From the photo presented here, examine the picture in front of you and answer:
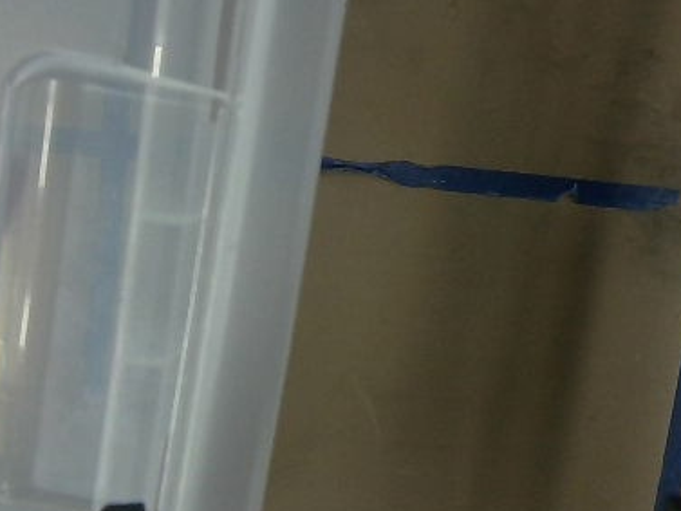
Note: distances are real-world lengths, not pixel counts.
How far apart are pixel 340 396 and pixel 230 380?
148mm

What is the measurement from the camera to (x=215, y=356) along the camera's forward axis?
0.653 ft

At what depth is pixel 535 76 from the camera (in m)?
0.318

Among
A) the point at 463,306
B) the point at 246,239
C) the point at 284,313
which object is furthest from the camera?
the point at 463,306

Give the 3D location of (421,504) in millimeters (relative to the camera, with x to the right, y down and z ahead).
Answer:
(34, 104, 354)

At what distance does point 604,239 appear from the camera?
0.331 m

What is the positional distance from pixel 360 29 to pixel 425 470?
18.1 cm

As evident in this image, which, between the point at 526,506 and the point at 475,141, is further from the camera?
the point at 526,506

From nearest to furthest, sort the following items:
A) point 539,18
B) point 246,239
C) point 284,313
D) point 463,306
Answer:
point 246,239
point 284,313
point 539,18
point 463,306

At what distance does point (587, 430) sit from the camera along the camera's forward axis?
0.347 meters

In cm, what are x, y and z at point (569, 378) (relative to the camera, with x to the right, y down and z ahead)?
(9.3, 5.0, 34.3)

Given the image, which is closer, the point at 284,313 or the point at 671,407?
the point at 284,313

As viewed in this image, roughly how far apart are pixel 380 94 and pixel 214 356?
0.155m

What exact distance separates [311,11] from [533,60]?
0.137 meters

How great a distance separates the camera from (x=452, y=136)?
323 mm

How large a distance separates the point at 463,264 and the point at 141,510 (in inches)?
8.20

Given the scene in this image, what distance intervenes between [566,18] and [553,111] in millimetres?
35

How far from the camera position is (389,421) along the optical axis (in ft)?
1.137

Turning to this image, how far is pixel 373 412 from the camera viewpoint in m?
0.346

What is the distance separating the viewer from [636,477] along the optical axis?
0.351 meters

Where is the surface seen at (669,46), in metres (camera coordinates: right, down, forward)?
(0.126, -0.080, 0.316)

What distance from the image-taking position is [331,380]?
343 mm

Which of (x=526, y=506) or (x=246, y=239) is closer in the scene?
(x=246, y=239)
